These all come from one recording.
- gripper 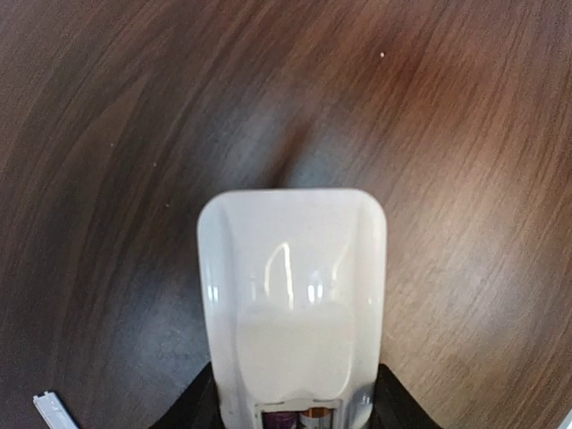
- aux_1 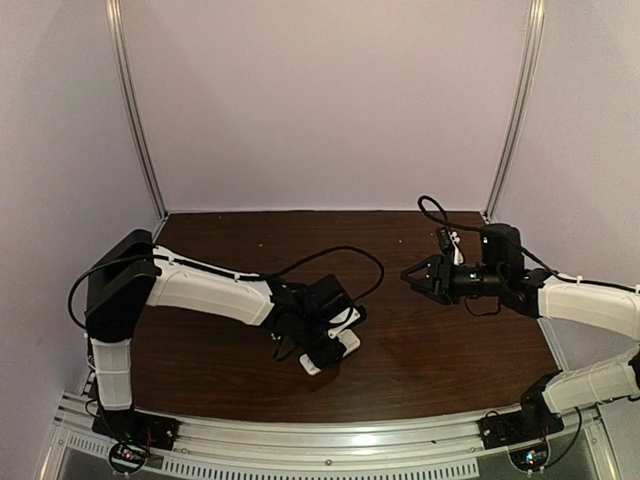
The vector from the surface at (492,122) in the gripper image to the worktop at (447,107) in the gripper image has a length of 2.1 cm.
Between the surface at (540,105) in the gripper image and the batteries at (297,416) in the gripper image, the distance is 15.5 cm.
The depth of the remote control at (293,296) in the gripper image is 7.2 cm.
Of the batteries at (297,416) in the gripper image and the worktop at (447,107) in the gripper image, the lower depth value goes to the batteries.
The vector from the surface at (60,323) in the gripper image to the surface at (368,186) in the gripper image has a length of 14.0 cm.
